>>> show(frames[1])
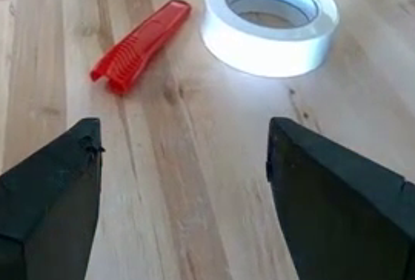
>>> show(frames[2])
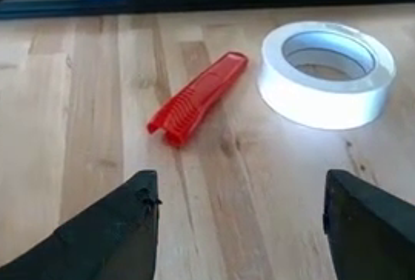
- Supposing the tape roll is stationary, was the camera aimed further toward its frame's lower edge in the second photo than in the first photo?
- no
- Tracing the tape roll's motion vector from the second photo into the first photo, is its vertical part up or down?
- up
